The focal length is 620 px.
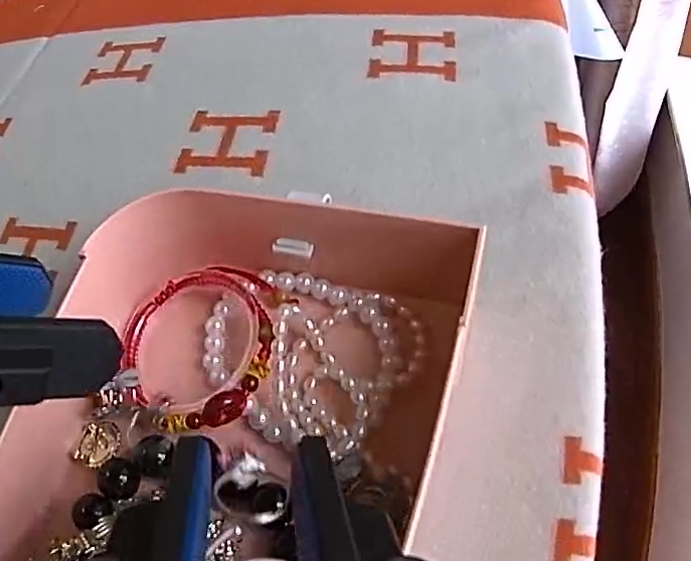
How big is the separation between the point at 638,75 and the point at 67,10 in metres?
0.664

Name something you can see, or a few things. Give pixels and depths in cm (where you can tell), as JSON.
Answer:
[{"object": "pink jewelry box", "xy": [136, 225], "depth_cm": 21.4}, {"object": "blanket", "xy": [247, 84], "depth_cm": 31.6}, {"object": "red cord bracelet", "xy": [188, 306]}, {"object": "gold pendant", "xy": [96, 441], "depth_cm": 20.5}]

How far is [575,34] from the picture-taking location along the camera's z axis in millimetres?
533

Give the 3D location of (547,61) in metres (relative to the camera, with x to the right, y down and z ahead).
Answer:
(0.111, -0.115, 0.302)

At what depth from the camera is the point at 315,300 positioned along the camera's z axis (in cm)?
23.2

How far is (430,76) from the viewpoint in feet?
0.992

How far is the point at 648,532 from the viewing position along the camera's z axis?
0.651 m

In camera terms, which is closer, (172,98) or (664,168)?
(172,98)

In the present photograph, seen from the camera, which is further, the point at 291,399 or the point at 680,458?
the point at 680,458

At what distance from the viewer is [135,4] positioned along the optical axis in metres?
0.385

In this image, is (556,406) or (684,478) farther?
(684,478)

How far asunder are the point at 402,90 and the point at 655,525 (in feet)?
1.984

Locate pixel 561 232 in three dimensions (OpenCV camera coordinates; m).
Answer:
(0.090, -0.020, 0.243)

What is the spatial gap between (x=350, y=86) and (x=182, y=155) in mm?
92

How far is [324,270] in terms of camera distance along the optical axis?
227 millimetres

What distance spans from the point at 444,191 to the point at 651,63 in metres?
0.606

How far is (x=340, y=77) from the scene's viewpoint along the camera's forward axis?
1.018 ft

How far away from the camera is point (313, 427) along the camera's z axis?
198 mm
